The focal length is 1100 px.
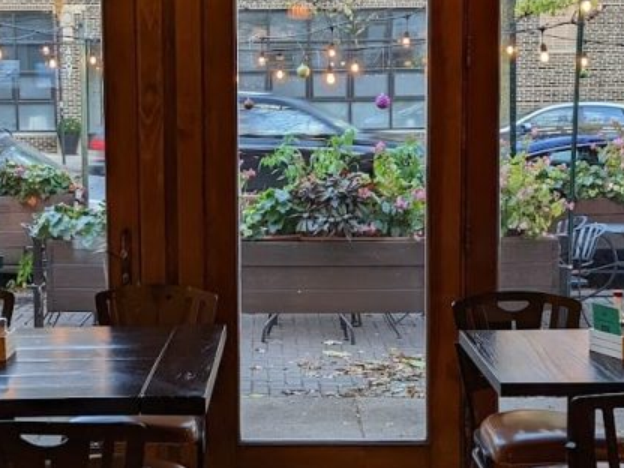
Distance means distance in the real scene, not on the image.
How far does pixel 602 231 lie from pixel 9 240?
90.1 inches

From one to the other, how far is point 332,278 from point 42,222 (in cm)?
114

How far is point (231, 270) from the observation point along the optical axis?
13.7ft

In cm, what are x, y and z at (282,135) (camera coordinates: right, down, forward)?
(-11, -38, 417)

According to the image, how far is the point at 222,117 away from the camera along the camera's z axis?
406 cm

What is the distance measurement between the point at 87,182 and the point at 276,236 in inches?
29.7

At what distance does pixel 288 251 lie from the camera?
426 cm

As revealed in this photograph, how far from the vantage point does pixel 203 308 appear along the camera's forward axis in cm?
392

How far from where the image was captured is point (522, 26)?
13.5ft

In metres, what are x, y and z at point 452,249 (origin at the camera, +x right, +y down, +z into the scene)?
(0.52, 0.06, 4.19)

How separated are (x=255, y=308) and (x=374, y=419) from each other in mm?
628

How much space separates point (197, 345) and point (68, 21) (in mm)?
1441

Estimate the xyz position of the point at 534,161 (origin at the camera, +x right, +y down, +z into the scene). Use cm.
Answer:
(84, -28, 422)

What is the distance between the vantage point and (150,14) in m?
3.97

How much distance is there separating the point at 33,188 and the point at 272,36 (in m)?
1.09

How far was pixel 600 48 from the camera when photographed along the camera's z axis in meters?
4.19

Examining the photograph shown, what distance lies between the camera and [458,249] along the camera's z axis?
13.7 feet

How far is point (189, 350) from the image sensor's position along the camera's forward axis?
3308mm
